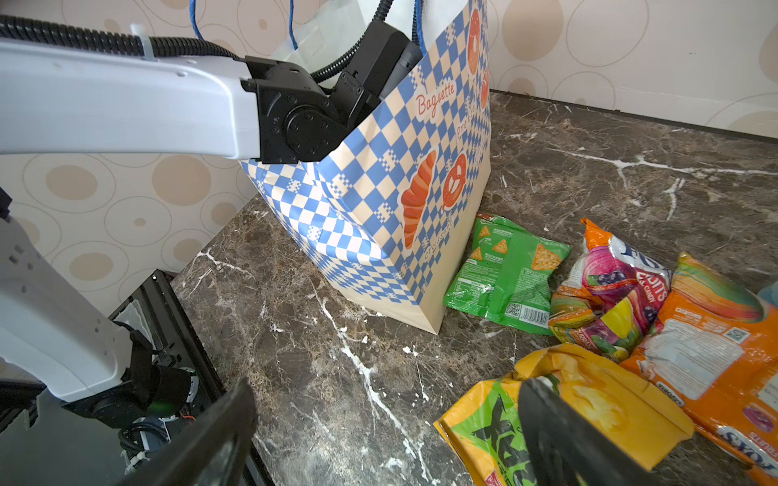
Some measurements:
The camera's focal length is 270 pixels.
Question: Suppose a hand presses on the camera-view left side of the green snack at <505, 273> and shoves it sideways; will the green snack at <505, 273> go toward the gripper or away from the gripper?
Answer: Away from the gripper

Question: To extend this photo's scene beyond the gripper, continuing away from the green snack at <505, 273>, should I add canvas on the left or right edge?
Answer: Left

